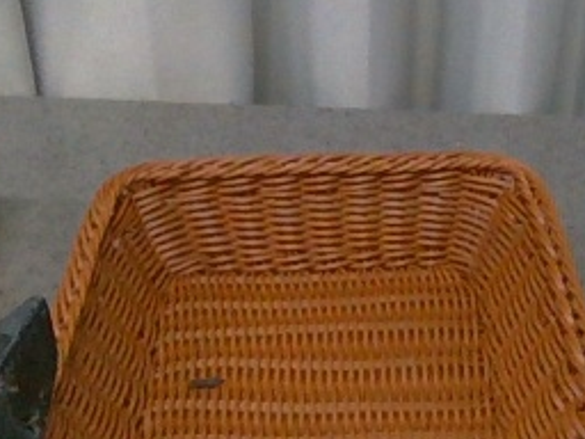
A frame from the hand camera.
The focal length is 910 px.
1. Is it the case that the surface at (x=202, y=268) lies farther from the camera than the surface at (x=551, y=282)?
yes
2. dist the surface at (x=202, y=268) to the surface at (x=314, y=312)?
approximately 7.1 centimetres
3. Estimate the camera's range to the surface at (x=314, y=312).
approximately 49.1 centimetres
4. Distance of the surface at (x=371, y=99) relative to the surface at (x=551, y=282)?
approximately 30.0 centimetres
